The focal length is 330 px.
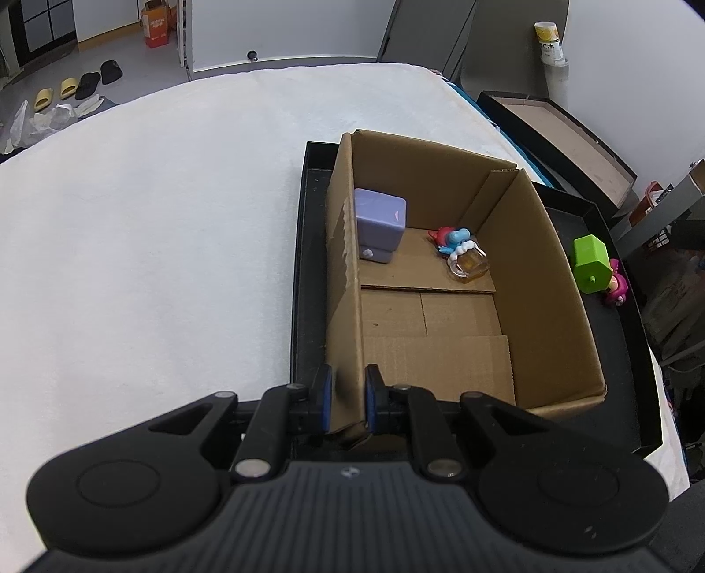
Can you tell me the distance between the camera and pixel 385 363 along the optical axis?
232 millimetres

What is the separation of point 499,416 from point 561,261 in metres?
0.172

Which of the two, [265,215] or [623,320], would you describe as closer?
[265,215]

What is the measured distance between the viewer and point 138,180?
28.2 centimetres

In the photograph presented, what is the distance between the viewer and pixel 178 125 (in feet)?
1.078

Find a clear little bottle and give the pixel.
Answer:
(469, 264)

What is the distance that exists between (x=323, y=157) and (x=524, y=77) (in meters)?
0.737

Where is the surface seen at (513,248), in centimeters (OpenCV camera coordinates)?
(13.9, -3.9, 25.1)

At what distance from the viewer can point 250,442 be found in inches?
2.63

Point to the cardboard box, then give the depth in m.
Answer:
(569,317), 0.188 m

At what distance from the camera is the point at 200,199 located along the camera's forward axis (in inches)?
11.18

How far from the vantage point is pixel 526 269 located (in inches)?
9.31

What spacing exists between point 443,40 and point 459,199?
4.003 feet

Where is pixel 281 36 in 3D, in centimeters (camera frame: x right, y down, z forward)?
(-29.0, -112.6, 108.3)

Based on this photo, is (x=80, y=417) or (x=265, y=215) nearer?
(x=80, y=417)

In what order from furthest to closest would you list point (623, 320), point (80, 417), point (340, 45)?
1. point (340, 45)
2. point (623, 320)
3. point (80, 417)

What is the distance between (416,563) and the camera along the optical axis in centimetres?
3.5

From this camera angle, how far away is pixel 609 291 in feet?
1.041

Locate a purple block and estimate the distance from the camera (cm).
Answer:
[379, 225], 23.8 cm

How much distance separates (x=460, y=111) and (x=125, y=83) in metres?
1.553
